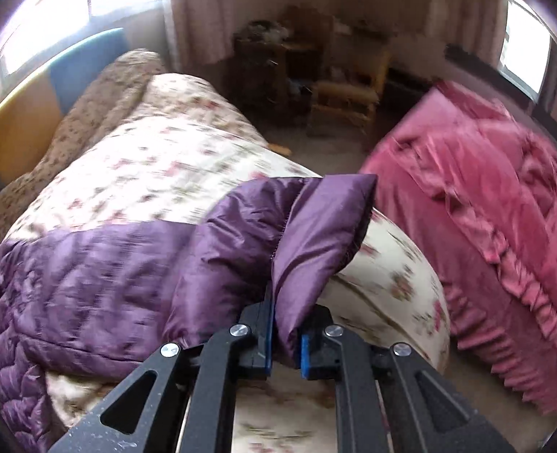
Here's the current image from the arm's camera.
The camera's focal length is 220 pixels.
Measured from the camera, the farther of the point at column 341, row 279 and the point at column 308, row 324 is the point at column 341, row 279.
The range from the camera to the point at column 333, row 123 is 1163 mm.
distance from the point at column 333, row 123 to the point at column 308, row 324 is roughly 1290 mm
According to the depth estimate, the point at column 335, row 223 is 95 mm from the camera.
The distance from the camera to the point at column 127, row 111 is 641 mm.
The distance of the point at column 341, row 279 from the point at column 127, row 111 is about 949 mm.
